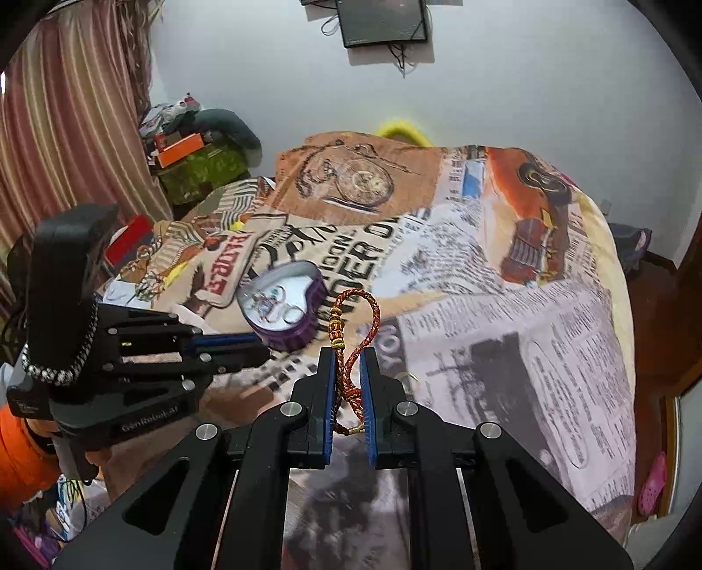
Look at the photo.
pixel (x=466, y=272) or pixel (x=324, y=460) nearer to camera
=> Pixel (x=324, y=460).
What depth does the camera see pixel (x=485, y=105) at in inches?
=> Roughly 36.0 in.
How far off is pixel (x=162, y=187) from whoever took this picture in inches?
=> Roughly 56.5 in.
Is it pixel (x=373, y=367) or pixel (x=288, y=139) that's closer to the camera?
=> Pixel (x=373, y=367).
